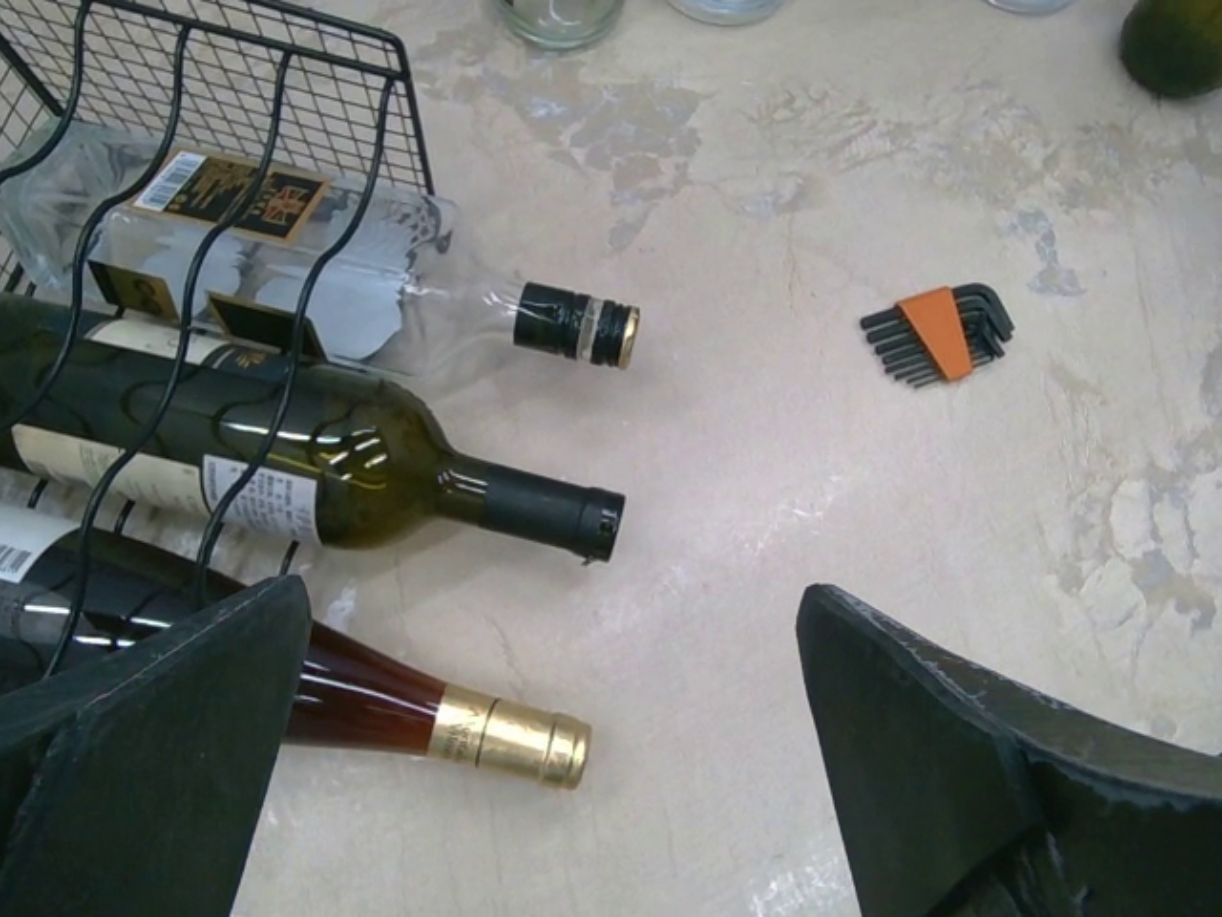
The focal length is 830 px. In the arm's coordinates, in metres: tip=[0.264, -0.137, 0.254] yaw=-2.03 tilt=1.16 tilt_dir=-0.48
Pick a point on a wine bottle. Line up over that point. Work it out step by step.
Wine bottle: pixel (365, 472)
Spot straight below the gripper: (538, 683)
Offset right in the picture ~ -0.071 m
Offset up in the picture ~ 0.074 m
Picture right, in the arm's axes = (cos(yaw), sin(yaw)) = (cos(-2.03), sin(-2.03)) = (-0.443, -0.896)
Picture up, in the arm's axes = (-sin(yaw), cos(yaw)) = (0.896, -0.443)
Move = offset right * picture right + offset up * picture up = -0.071 * (-0.443, -0.896) + 0.074 * (0.896, -0.443) = (0.098, 0.031) m
Target = tip + move = (0.264, -0.137) + (0.098, 0.031) = (0.362, -0.106) m
Length of the move = sqrt(0.098**2 + 0.031**2) = 0.103 m
Lined up to begin with (within 0.02 m)? 0.103 >= 0.02, so no
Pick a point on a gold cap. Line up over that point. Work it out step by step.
Gold cap: pixel (518, 740)
Spot straight below the gripper: (538, 683)
Offset right in the picture ~ -0.008 m
Offset up in the picture ~ -0.025 m
Picture right, in the arm's axes = (cos(yaw), sin(yaw)) = (cos(-2.03), sin(-2.03)) = (-0.443, -0.896)
Picture up, in the arm's axes = (-sin(yaw), cos(yaw)) = (0.896, -0.443)
Move = offset right * picture right + offset up * picture up = -0.008 * (-0.443, -0.896) + (-0.025) * (0.896, -0.443) = (-0.019, 0.018) m
Target = tip + move = (0.264, -0.137) + (-0.019, 0.018) = (0.245, -0.119) m
Length of the move = sqrt((-0.019)**2 + 0.018**2) = 0.026 m
Lined up to begin with (within 0.02 m)? 0.026 >= 0.02, so no
